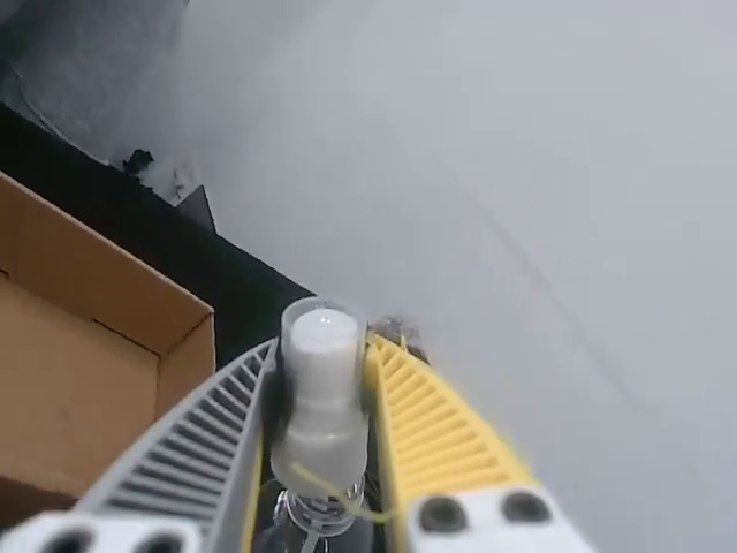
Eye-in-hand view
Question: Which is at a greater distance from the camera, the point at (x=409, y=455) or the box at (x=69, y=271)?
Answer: The box at (x=69, y=271) lies farther out.

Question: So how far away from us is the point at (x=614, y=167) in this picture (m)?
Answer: 0.610 m, roughly.

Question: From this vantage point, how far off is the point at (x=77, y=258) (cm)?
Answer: 29.8 cm from the camera.

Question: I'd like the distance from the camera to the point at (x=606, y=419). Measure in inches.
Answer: Maybe 22.5 in.

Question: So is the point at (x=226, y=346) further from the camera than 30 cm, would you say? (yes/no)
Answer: yes

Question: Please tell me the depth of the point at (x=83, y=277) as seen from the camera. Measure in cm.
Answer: Close to 30.5 cm.

